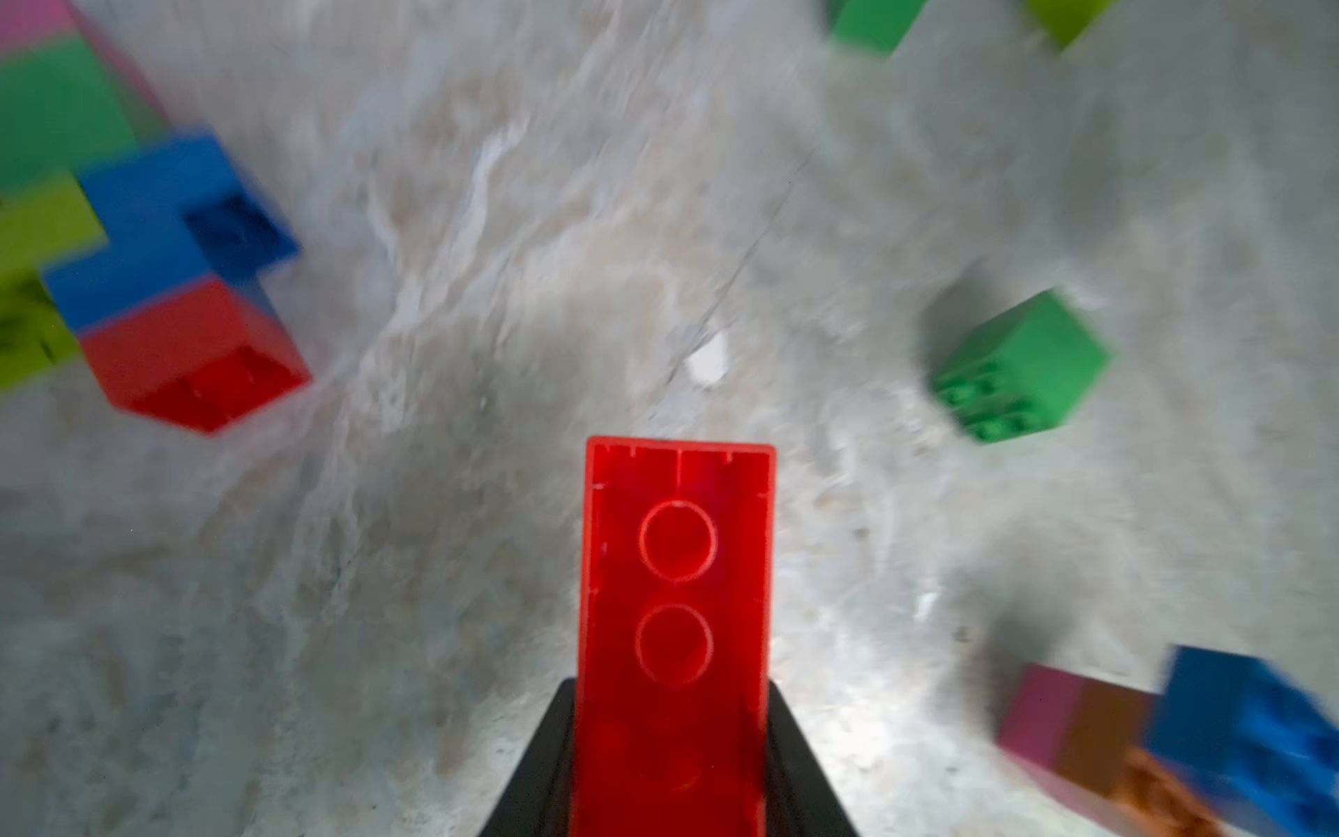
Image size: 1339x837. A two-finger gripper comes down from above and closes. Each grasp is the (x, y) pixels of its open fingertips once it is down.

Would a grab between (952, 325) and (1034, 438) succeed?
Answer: Yes

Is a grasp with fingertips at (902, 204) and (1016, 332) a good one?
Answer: No

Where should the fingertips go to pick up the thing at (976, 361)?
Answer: [[919, 326], [1070, 423]]

